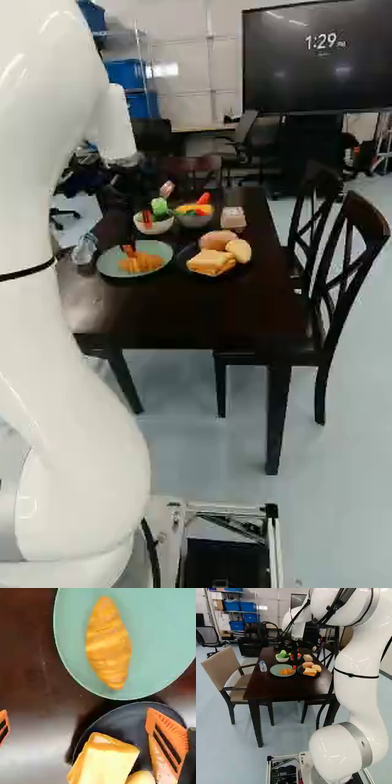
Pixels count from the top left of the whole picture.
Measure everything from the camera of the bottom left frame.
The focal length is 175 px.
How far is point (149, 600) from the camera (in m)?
0.27
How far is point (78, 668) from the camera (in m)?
0.28
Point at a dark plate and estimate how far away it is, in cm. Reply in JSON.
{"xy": [135, 718], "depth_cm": 34.6}
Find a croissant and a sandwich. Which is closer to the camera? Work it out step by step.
Croissant: at (108, 642), depth ≈ 24.4 cm
Sandwich: at (102, 769), depth ≈ 31.5 cm
Compare the depths: 24.4 < 31.5
Closer to the camera: croissant
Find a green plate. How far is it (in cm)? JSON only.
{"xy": [168, 595], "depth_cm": 27.0}
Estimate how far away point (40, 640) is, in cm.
26.1
